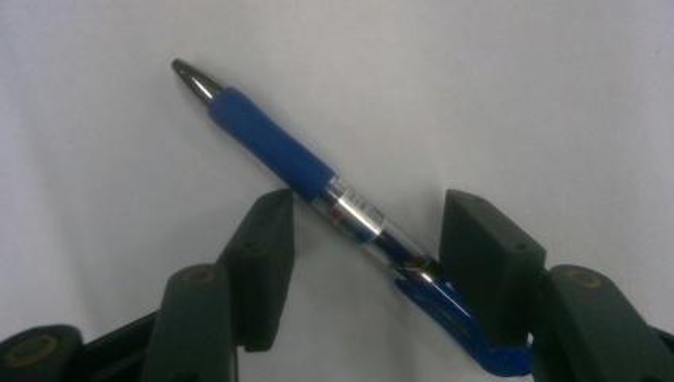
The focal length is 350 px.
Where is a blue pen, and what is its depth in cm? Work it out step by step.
Pixel: (333, 198)
Endpoints: (340, 228), (366, 200)
Size in pixels = √((366 − 340)² + (228 − 200)²) = 38 px
Real size ≈ 1.1 cm
Depth = focal length × real size ÷ size in pixels = 350 × 1.1 ÷ 38 = 10.1 cm
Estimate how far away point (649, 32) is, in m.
0.111
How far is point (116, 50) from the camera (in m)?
0.101
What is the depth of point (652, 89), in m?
0.112
